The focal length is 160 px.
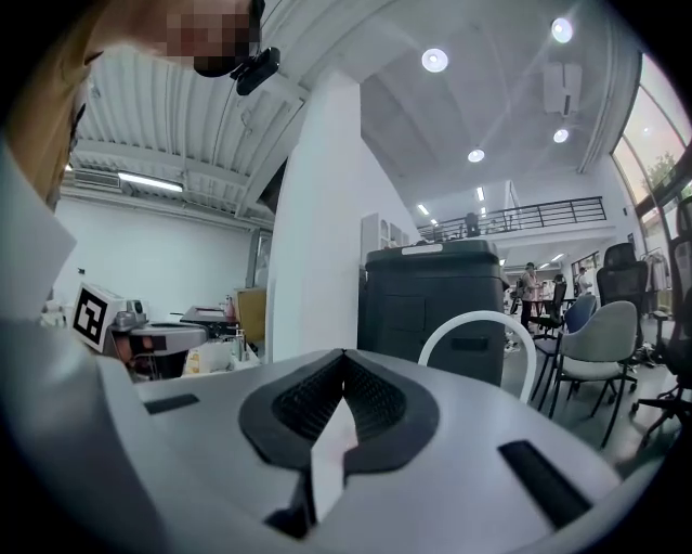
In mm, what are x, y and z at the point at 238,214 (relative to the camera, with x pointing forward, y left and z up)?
(2881, 2216, 1283)

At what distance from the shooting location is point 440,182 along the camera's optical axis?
443.7 centimetres

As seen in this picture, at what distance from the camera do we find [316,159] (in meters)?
0.51

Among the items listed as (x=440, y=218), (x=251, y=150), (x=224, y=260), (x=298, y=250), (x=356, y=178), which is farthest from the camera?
(x=440, y=218)

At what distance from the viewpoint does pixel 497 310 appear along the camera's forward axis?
0.41 meters

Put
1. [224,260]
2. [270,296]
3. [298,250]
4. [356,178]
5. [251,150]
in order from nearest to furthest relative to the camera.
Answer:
1. [298,250]
2. [356,178]
3. [270,296]
4. [251,150]
5. [224,260]

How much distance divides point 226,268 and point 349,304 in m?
3.75

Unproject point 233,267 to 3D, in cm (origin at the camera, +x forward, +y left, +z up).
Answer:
(328.6, 256.5, 20.8)

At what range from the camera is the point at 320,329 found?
0.48 meters

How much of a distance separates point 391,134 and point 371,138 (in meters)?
0.51

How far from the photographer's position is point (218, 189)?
2303 millimetres

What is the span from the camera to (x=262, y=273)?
207.0 centimetres

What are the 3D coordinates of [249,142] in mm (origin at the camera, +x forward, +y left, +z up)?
(1502, 1214, 1673)

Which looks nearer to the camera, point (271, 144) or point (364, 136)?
point (271, 144)

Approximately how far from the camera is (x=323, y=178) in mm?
521

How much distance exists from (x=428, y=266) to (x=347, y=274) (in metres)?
0.28

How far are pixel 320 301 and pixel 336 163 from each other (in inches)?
21.19

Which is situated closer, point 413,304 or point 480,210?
point 413,304

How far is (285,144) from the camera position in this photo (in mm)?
1379

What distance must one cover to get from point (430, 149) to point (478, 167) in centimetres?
164.6

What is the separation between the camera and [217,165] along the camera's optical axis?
1.79 metres

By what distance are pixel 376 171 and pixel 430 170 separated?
2993 mm

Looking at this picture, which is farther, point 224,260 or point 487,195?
point 487,195
